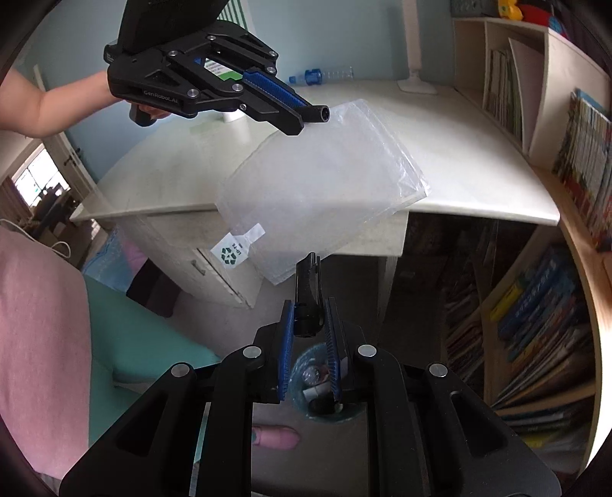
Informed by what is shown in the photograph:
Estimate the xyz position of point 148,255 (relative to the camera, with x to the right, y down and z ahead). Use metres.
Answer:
(-0.657, 0.024, 0.804)

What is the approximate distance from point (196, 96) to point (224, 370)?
135mm

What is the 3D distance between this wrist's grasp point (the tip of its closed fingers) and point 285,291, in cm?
98.1

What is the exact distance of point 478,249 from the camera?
1.868 feet

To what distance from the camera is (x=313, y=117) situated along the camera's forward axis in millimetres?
132

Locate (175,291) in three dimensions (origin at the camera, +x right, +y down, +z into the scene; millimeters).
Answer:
(-746, 237, 1152)

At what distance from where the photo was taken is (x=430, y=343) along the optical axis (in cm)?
78.5

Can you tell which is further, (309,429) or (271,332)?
(309,429)

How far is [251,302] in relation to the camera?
1.038m

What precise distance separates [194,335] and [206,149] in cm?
92.1

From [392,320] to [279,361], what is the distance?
36.05 inches

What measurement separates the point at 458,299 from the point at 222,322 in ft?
3.345

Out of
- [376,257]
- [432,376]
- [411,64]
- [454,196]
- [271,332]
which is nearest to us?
[432,376]

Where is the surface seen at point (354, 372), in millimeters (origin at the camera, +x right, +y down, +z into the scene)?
(16, 41, 71)

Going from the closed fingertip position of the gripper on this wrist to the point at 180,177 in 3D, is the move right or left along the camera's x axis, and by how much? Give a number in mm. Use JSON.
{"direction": "left", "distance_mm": 260}

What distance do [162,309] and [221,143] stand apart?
992 millimetres

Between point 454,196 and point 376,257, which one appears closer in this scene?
point 454,196

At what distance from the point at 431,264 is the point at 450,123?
52.2 cm

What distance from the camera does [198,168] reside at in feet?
1.345

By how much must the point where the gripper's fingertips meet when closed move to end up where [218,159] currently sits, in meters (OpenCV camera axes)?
(-0.176, -0.212, 0.281)

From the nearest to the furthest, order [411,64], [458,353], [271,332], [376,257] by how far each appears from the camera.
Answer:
[271,332] → [411,64] → [458,353] → [376,257]

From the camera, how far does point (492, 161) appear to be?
0.268m

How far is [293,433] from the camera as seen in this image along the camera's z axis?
26.29 inches

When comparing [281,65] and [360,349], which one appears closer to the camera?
[360,349]

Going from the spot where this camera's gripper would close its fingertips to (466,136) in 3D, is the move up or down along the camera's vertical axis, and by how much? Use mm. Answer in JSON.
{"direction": "up", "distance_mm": 244}

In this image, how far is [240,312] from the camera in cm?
105.8

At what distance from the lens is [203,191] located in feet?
1.132
